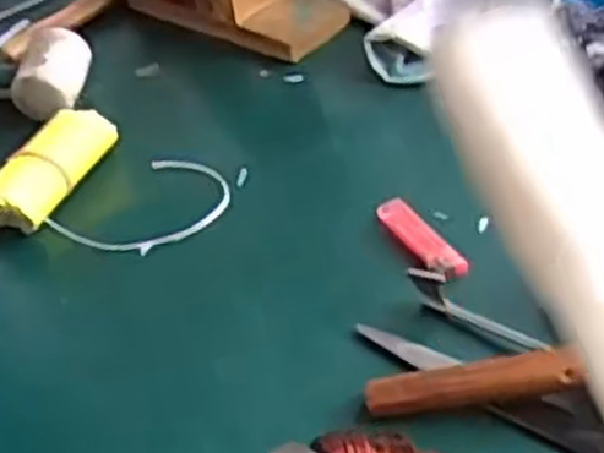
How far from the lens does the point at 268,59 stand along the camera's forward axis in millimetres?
833

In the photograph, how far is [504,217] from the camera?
0.872 feet

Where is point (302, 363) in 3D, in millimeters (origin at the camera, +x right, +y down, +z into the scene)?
(0, 78, 557)

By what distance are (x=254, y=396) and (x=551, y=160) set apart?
318 mm

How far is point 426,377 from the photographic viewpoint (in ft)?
1.724

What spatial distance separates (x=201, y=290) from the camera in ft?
2.051

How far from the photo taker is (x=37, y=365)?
0.598m

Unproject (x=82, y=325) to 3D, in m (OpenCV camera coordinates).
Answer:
(-0.135, 0.062, 0.618)

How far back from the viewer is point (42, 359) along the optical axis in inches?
23.68

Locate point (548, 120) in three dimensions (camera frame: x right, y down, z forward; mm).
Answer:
(66, -28, 261)

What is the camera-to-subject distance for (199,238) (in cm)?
67.1

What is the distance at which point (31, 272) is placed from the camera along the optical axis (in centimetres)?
67.5

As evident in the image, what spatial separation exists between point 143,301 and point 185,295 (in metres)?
0.027

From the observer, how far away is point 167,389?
559 millimetres
